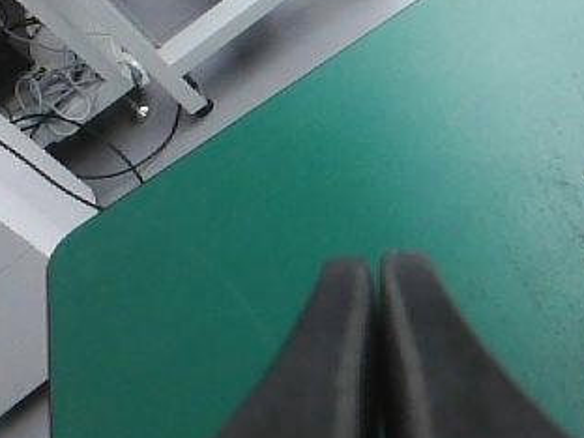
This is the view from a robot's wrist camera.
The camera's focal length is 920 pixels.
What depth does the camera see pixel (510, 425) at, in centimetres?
8.0 centimetres
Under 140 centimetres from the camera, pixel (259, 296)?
Yes
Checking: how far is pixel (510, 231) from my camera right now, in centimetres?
55.5 centimetres
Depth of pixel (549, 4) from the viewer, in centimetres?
63.8 centimetres
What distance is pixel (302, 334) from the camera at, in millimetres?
98 millimetres
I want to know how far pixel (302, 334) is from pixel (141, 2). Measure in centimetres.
248.6 centimetres
